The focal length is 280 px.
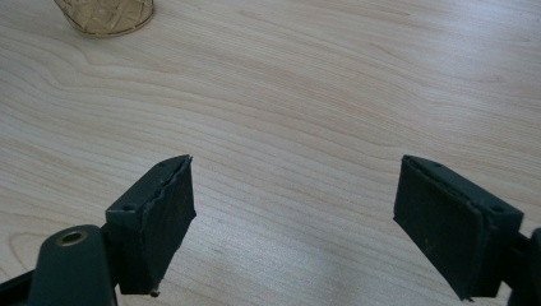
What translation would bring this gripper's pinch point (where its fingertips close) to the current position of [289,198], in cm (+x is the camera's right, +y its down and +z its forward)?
(0.1, 1.8, 3.6)

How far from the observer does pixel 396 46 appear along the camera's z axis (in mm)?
222

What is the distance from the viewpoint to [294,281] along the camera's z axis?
0.126 metres

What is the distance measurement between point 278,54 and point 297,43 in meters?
0.020

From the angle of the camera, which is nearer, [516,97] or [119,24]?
[516,97]

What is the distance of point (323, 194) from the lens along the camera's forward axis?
15.0cm

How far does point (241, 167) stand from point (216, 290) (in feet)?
0.209

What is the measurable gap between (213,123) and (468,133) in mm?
162

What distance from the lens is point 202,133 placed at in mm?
171

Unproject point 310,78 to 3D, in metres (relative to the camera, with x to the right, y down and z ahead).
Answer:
(0.029, -0.053, 0.199)

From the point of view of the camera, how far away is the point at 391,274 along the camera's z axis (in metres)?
0.128

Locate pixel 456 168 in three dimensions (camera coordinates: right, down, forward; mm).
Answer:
(108, 9, 160)

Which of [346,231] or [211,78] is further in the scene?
[211,78]

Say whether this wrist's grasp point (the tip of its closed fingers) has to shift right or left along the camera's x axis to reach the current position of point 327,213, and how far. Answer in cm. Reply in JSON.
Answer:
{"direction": "right", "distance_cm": 2.1}

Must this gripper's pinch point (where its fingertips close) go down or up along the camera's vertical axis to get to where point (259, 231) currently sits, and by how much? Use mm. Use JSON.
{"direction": "down", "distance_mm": 33}

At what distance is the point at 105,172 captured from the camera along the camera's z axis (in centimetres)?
15.5

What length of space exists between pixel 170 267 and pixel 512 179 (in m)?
0.191

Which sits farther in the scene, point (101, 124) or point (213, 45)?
point (213, 45)

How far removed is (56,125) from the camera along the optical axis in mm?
172

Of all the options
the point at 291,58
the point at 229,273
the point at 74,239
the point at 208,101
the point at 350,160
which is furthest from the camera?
the point at 291,58

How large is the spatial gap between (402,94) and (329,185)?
3.61 inches

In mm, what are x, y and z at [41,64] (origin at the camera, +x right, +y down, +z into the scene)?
(-168, -65, 202)

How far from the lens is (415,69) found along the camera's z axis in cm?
20.7

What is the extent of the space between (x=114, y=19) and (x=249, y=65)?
4.50 inches

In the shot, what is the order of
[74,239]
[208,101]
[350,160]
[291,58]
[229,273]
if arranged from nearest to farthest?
[74,239], [229,273], [350,160], [208,101], [291,58]

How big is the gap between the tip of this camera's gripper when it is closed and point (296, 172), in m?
0.045

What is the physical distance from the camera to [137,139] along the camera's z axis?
167 millimetres
